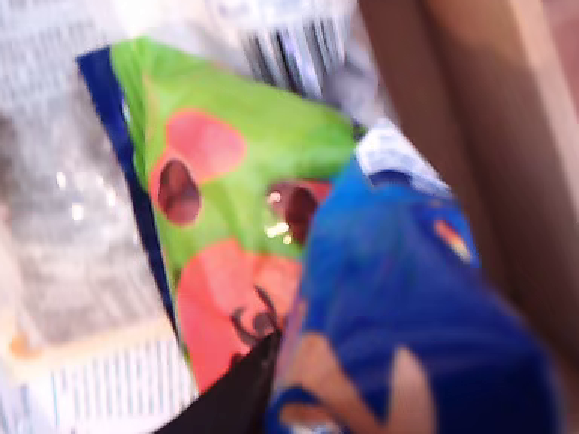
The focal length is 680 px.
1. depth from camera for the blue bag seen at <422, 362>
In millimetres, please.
Roughly 71 mm.
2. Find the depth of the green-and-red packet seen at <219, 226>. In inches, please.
Roughly 4.9 in.
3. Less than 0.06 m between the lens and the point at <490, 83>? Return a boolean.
False
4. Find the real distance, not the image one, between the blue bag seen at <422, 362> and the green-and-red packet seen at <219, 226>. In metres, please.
Roughly 0.061 m.
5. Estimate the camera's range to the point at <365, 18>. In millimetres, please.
Roughly 180 mm.
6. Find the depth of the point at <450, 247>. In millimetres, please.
Roughly 85 mm.
